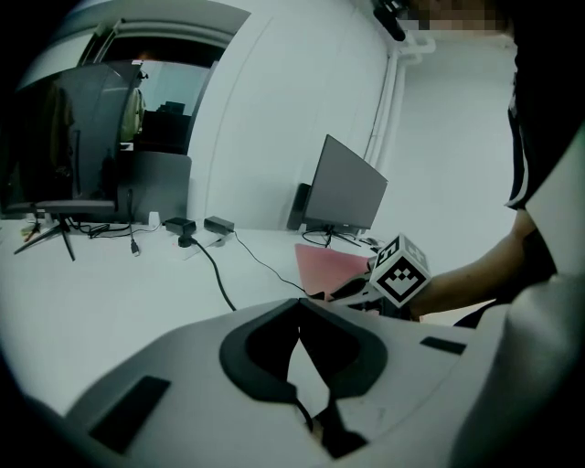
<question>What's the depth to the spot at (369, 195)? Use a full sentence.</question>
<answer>From the lens, the spot at (369, 195) is about 77.1 cm away.</answer>
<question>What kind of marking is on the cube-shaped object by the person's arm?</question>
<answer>It has black-and-white square patterns on its faces, like a printed marker code.</answer>
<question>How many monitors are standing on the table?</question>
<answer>There are two monitors on the table.</answer>
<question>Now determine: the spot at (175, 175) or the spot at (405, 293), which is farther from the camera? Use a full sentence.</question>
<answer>Checking the spot at (175, 175) against the spot at (405, 293), the farther from the camera turns out to be the spot at (175, 175).</answer>
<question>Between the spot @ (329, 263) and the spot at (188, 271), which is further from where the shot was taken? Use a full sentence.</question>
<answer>Out of the spot at (188, 271) and the spot @ (329, 263), the one further from the camera is the spot @ (329, 263).</answer>
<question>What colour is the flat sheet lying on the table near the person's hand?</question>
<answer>Pink</answer>
